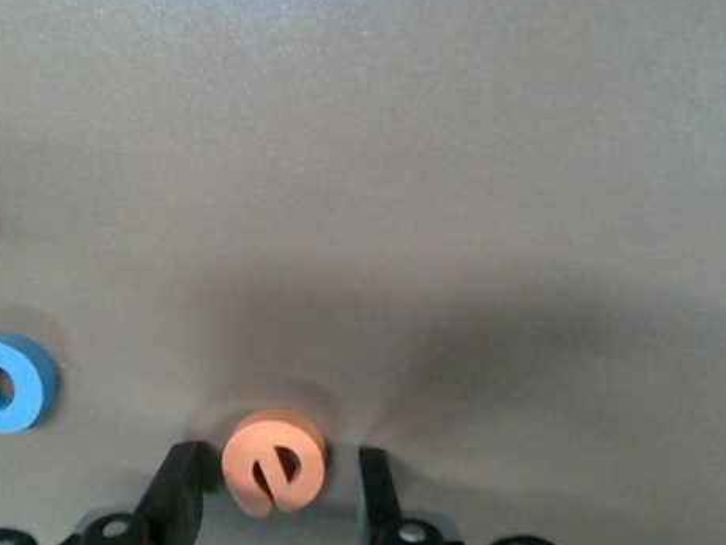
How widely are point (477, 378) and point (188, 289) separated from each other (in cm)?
7.5

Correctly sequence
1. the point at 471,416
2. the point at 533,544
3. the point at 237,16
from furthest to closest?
the point at 471,416
the point at 237,16
the point at 533,544

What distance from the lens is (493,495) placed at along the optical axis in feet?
0.525

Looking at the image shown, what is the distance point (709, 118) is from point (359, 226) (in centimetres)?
8.2

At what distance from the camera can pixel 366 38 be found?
0.448ft

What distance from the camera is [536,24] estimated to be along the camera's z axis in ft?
0.447

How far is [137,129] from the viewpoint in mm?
140

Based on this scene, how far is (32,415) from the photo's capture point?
0.477 feet

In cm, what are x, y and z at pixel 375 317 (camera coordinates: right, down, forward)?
(0.3, 1.1, 15.0)

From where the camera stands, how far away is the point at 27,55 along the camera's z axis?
5.37 inches

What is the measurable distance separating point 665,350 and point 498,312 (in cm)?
4.1

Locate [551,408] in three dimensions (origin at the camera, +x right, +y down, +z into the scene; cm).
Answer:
(4.7, 3.4, 15.5)

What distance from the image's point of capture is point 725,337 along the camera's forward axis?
151mm

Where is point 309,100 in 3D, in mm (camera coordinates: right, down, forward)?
(-12, -40, 139)

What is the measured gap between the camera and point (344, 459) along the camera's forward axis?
158 mm

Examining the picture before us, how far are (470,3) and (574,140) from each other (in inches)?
1.52

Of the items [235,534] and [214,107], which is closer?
[214,107]

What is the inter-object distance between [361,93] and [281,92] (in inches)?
0.73

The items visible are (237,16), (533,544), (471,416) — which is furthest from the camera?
(471,416)

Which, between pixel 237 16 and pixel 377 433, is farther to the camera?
pixel 377 433

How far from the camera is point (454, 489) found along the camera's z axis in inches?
6.28

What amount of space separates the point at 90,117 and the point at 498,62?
96 millimetres
